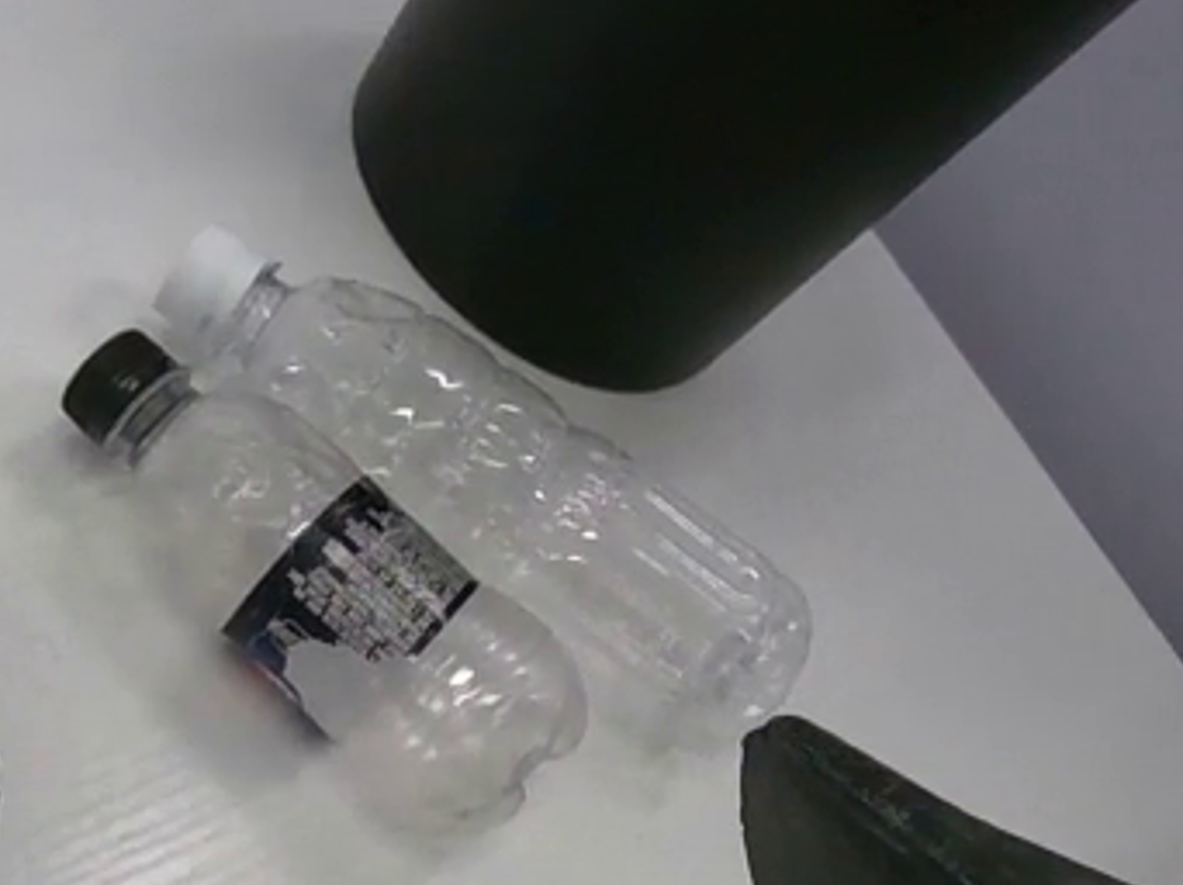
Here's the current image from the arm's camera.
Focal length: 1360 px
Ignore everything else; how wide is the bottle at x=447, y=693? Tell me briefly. I'd put it at 2.1 inches.
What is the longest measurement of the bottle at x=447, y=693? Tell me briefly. close to 6.1 inches
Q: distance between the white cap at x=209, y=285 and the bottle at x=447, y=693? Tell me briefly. That's roughly 5.2 inches.
